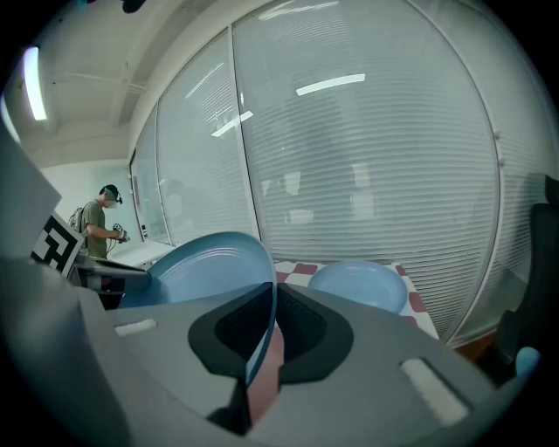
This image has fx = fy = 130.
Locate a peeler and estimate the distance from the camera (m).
I can't spot any peeler.
